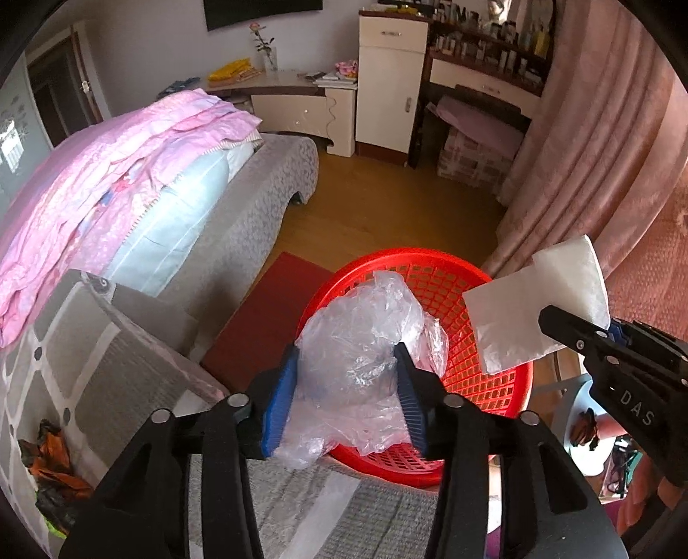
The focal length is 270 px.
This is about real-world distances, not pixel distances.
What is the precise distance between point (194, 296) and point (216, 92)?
1.39 meters

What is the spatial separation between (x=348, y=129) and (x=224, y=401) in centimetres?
136.4

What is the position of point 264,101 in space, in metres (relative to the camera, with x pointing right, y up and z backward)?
(-0.426, 1.003, -1.132)

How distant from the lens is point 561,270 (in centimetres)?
12.2

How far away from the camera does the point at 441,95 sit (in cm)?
99.6

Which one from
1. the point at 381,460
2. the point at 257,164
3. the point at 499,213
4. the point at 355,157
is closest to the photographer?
the point at 381,460

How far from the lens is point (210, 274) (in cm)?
62.6

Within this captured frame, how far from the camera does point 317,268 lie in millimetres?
464

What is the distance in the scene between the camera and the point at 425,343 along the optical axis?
13.0 centimetres

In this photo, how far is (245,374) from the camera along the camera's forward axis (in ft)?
1.19

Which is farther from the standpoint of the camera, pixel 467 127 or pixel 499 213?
pixel 499 213

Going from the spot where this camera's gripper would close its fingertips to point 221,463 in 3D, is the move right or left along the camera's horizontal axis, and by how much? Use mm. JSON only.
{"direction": "left", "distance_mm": 29}

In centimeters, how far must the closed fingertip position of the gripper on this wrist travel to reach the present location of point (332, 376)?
2.1

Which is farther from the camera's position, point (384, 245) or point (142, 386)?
point (384, 245)

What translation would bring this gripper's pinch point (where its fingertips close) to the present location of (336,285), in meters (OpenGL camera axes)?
(-0.006, 0.036, -0.098)

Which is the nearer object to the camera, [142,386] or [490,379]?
[142,386]

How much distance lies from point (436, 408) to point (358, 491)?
0.08 meters

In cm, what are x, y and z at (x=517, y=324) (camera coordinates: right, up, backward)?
(11.1, -2.4, -14.3)

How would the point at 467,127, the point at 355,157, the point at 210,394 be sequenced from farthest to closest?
the point at 355,157 → the point at 467,127 → the point at 210,394

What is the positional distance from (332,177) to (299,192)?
28.8 cm

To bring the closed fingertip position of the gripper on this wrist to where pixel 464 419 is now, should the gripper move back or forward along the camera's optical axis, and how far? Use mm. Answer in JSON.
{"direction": "back", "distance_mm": 66}

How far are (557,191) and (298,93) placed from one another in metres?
1.21

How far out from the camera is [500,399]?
0.20 m

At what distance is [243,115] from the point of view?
0.71 metres

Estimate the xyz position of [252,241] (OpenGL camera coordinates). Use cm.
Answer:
(-27.6, 13.8, -76.1)

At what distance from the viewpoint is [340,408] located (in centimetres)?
11.2

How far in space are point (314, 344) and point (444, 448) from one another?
2.82 inches
